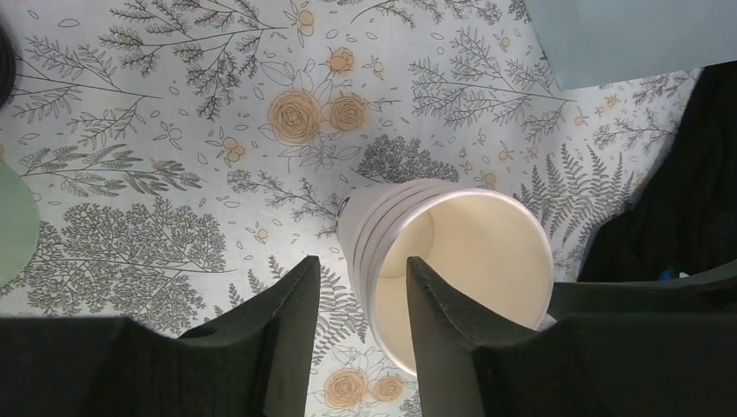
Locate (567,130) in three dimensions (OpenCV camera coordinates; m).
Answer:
(0.187, -0.078, 0.353)

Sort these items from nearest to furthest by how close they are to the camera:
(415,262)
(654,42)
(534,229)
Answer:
(415,262) → (534,229) → (654,42)

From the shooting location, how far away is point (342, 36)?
0.926 ft

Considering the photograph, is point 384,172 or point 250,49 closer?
point 250,49

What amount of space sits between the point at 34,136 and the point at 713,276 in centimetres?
41.1

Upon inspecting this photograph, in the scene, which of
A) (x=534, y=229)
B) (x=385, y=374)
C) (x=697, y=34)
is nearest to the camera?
(x=534, y=229)

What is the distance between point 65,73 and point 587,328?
1.034 feet

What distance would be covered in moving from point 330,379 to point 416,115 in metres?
0.240

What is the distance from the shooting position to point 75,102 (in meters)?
0.243

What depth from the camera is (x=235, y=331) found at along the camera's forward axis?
0.074 m

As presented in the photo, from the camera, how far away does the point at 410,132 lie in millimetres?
310

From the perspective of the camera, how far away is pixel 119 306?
0.890 ft

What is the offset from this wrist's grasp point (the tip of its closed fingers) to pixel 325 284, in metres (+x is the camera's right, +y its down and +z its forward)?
(-0.035, 0.041, 0.163)

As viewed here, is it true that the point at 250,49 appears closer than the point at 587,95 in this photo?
Yes

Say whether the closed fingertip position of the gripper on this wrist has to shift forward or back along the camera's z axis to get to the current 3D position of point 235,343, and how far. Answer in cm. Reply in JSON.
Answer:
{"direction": "back", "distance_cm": 9.0}

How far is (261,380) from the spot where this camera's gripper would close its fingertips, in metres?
0.086

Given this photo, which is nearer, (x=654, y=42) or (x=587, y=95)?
(x=654, y=42)

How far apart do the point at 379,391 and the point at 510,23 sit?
0.347 meters

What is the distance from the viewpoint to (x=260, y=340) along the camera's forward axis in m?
0.069

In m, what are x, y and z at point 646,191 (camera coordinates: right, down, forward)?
(0.285, -0.022, 0.382)

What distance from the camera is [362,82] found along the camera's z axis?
29.2 centimetres

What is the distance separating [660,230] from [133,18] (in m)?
0.484

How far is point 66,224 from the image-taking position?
253 mm

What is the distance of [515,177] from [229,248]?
258 mm

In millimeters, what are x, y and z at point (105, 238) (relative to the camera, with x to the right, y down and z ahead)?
(-187, 18, 261)

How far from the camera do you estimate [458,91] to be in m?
0.316

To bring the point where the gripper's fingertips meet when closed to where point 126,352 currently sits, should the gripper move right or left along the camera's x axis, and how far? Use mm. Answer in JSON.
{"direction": "left", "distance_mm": 21}
